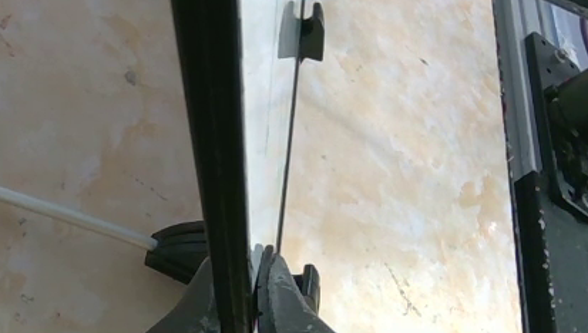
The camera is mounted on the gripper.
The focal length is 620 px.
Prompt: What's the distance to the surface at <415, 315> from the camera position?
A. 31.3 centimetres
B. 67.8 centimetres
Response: A

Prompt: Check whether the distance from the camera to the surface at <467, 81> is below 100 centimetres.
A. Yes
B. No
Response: A

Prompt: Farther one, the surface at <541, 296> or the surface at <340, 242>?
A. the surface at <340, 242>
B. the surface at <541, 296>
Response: B

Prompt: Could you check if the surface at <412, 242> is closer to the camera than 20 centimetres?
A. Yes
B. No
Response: B

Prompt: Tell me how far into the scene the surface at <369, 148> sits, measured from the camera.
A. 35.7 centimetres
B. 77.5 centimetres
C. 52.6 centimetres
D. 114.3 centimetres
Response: A

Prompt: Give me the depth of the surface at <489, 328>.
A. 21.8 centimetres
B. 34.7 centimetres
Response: B

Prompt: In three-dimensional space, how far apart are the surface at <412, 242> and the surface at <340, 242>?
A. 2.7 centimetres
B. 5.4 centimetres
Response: B

